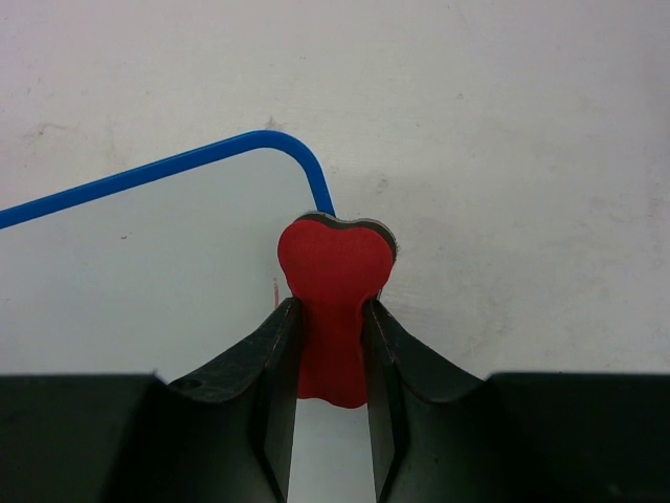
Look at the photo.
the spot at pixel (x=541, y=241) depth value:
27.2 cm.
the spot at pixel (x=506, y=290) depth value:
26.6 cm.
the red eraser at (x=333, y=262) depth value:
13.5 cm.
